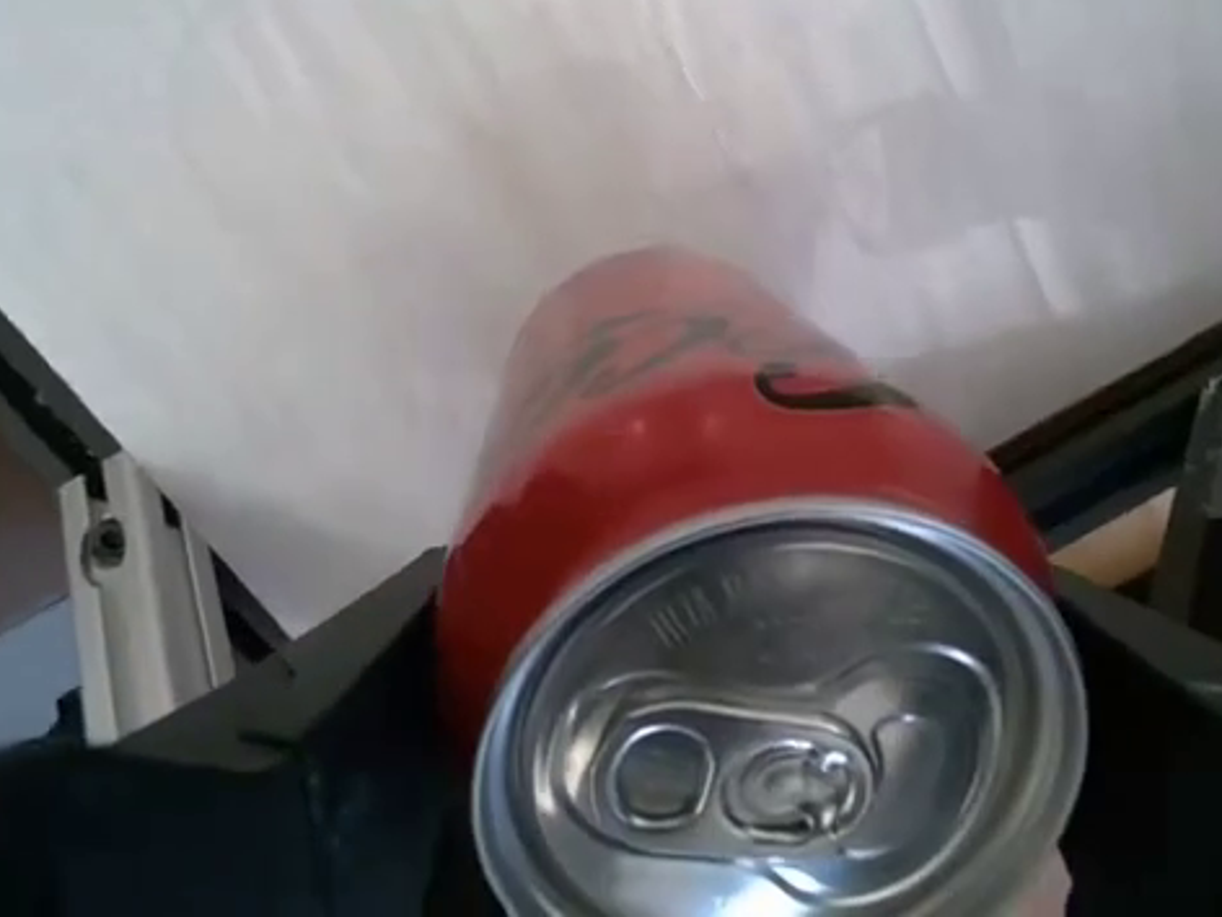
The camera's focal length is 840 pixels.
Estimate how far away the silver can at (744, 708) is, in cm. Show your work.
Physical size ≈ 5.2 cm
Endpoints: (493, 708), (1083, 708)
Apparent size = 1083 − 493 = 590 px
Distance from the camera = focal length × physical size ÷ apparent size = 840 × 5.2 ÷ 590 = 7.4 cm
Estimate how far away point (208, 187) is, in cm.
16.8
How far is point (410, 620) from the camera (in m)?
0.079
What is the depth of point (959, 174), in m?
0.178
